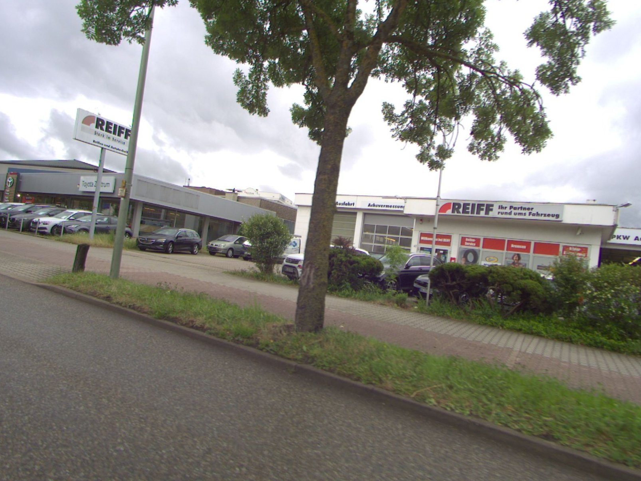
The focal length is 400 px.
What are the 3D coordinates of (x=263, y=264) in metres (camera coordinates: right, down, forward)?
(-2.03, 0.84, 14.13)

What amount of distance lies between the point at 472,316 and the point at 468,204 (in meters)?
11.6

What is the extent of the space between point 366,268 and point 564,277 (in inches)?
212

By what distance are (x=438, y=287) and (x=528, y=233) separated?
10.6 meters

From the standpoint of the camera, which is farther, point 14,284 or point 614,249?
point 614,249

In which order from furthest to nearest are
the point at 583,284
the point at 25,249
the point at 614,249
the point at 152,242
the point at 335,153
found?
the point at 614,249 → the point at 152,242 → the point at 25,249 → the point at 583,284 → the point at 335,153

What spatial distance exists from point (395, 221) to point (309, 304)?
23.1 metres

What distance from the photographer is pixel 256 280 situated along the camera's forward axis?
1359 centimetres

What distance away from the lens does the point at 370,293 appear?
12848 mm

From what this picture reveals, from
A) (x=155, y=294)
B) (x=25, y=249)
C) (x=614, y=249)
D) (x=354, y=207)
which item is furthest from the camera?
(x=354, y=207)

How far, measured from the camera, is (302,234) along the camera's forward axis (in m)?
31.6

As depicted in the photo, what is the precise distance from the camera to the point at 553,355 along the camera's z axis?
286 inches

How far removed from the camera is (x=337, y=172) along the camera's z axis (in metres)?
5.58

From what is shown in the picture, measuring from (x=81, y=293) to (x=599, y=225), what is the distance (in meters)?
19.7

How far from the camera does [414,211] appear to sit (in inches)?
882

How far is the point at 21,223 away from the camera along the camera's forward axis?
888 inches

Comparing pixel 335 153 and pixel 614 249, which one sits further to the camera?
pixel 614 249

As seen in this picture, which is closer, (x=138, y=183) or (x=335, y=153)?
(x=335, y=153)

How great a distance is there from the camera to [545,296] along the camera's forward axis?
9734 mm

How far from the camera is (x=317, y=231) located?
552 centimetres

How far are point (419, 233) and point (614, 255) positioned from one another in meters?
16.1

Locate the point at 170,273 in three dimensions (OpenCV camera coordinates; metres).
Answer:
(-4.68, 0.99, 12.32)

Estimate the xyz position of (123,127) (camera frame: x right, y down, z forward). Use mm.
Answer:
(-10452, -5758, 21201)
